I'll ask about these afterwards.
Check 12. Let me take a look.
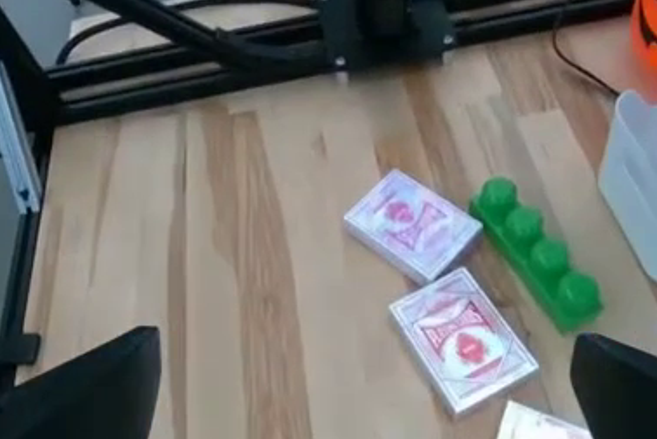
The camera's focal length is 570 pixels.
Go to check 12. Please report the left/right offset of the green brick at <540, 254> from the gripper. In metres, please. Lining my fingers up with the green brick at <540, 254> takes a sideways move of 0.15 m right.
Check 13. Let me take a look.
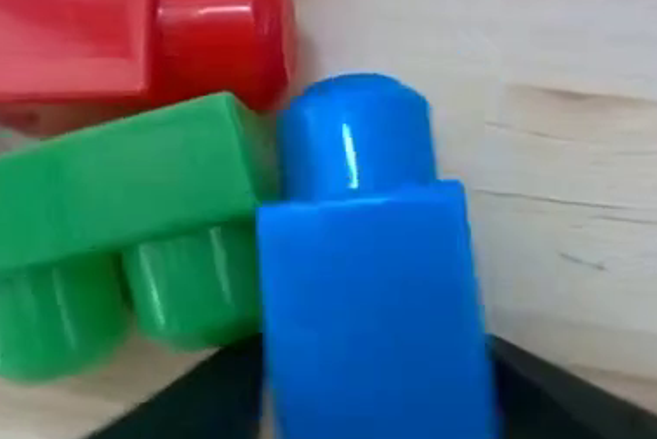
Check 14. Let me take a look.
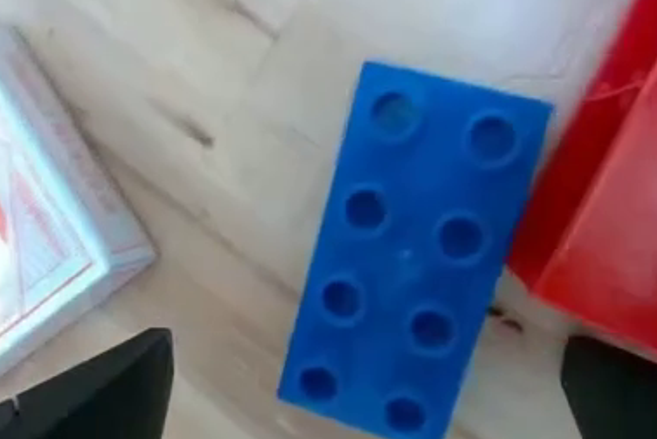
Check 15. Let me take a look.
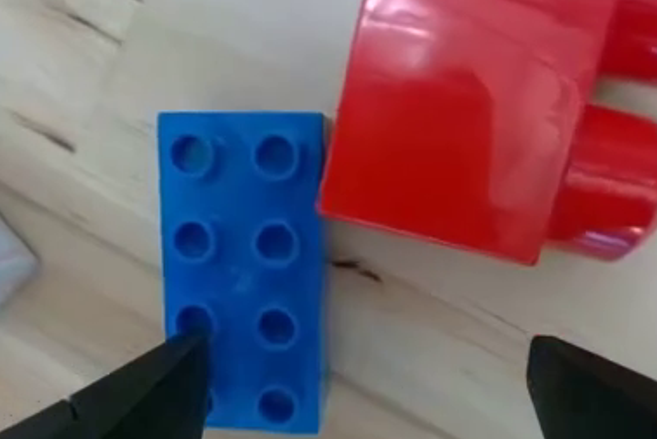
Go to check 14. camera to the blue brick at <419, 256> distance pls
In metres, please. Along the camera's viewing axis, the blue brick at <419, 256> is 0.09 m out.
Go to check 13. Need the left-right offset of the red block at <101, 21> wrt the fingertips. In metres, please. With respect to the gripper tips, the lateral displacement of the red block at <101, 21> is 0.05 m left.
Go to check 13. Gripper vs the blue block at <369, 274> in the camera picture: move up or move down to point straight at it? For pointing at the blue block at <369, 274>, the required shift in the wrist image is up.
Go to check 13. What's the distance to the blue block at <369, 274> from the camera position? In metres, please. The distance from the camera to the blue block at <369, 274> comes out to 0.08 m.
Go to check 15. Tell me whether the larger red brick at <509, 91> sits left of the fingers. No
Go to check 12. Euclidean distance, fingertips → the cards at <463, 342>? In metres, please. Straight-line range from the fingertips to the cards at <463, 342>: 0.30 m.
